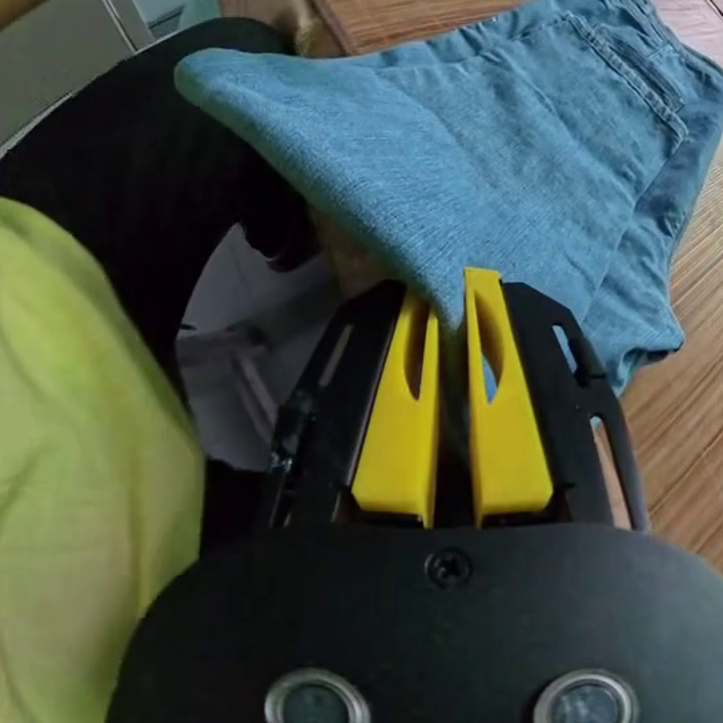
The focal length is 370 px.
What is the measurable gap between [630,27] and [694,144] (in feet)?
0.674

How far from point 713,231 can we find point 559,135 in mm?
239

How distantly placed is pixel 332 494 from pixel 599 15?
0.587 m

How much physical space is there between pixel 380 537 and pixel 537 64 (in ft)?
1.456

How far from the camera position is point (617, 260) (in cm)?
27.9

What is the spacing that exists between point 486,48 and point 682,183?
266mm

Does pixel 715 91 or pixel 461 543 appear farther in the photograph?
pixel 715 91

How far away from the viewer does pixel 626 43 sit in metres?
0.267

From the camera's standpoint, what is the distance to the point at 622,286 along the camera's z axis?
276mm

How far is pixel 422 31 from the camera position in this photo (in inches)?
11.79

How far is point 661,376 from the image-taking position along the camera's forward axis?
0.284 m

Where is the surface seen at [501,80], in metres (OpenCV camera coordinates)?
(0.129, -0.280, 0.281)

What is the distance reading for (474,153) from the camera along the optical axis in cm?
27.9

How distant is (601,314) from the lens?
0.274 metres

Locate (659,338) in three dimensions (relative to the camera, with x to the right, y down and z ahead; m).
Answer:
(0.254, -0.009, 0.250)

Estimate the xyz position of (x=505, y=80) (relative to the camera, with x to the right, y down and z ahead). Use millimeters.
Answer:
(133, -281, 280)

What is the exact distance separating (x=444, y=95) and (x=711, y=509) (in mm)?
539

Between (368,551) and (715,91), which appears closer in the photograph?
(368,551)

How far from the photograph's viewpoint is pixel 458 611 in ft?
0.152

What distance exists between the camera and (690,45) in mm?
284

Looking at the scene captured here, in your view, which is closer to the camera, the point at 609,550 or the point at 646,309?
the point at 609,550
